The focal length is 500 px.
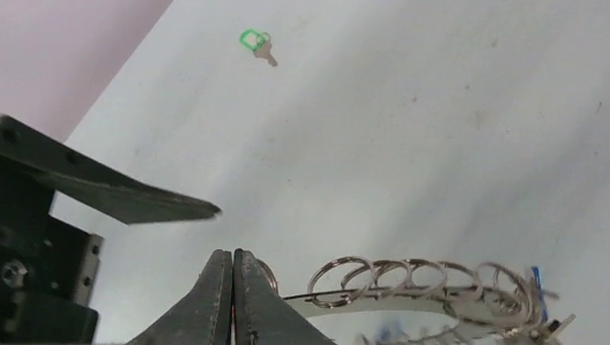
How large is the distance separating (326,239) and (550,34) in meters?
0.268

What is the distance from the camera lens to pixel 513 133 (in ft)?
1.457

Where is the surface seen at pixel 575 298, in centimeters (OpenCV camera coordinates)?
(18.4, 8.7, 36.3)

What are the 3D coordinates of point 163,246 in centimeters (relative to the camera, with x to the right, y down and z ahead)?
(-16.1, 8.4, 54.6)

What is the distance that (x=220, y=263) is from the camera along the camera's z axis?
12.4 centimetres

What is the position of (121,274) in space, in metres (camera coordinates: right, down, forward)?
(-0.214, 0.119, 0.553)

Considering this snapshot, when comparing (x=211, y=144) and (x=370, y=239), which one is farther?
(x=211, y=144)

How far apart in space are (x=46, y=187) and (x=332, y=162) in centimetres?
30.5

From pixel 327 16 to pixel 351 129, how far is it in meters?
0.176

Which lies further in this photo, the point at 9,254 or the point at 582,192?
the point at 582,192

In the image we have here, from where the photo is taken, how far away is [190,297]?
9.7cm

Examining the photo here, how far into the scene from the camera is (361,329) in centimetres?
41.0

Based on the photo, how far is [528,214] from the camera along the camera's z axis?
15.93 inches

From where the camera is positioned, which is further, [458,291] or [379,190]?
[379,190]

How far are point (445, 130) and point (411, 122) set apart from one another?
0.109ft

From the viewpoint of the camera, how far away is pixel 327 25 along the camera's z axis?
0.608 meters

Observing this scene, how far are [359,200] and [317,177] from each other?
0.055m

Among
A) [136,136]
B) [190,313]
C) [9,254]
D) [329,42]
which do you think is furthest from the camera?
[136,136]

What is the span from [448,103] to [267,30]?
275 mm

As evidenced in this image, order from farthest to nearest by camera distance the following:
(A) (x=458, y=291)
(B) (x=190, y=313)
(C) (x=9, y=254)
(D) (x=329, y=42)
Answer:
1. (D) (x=329, y=42)
2. (A) (x=458, y=291)
3. (C) (x=9, y=254)
4. (B) (x=190, y=313)

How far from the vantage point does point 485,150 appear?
1.461ft

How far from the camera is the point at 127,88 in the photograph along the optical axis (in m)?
0.738

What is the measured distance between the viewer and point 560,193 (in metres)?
0.403
